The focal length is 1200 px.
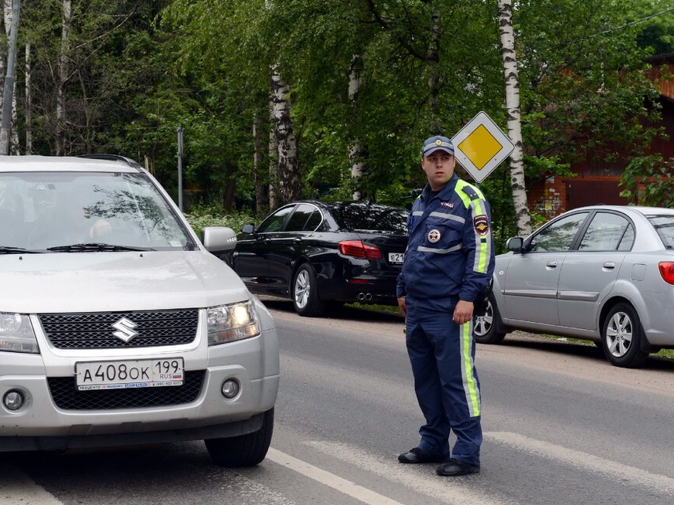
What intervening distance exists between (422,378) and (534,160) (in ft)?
69.2

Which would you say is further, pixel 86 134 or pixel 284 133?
pixel 86 134

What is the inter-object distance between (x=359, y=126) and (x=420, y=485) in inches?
607

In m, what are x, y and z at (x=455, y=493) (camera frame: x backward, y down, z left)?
(-5.98, 1.19, -0.59)

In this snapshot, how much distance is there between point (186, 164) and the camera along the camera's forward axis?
1871 inches

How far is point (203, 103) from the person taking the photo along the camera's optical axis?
4235 cm

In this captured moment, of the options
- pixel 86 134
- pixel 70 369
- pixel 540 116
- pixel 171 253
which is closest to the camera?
pixel 70 369

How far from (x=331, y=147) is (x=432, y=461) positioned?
64.8 feet

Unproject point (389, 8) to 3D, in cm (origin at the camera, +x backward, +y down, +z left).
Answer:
(-1997, -407, -88)

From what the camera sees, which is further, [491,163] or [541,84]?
[541,84]

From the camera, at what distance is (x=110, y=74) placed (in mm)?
40880

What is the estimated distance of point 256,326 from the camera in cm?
599

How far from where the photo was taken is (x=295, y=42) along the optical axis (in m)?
19.7

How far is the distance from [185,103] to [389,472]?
3561 cm

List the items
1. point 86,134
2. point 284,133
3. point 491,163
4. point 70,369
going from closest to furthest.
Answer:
point 70,369 < point 491,163 < point 284,133 < point 86,134

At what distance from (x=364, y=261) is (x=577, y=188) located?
875 inches

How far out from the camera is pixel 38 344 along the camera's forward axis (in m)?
5.42

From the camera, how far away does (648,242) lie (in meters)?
11.3

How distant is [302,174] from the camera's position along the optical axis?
35.1 metres

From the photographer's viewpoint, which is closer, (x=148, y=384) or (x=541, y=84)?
(x=148, y=384)

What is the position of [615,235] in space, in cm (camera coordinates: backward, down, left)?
(-1186, -16, -273)

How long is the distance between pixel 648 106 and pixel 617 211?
26.8m

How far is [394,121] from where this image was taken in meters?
21.3
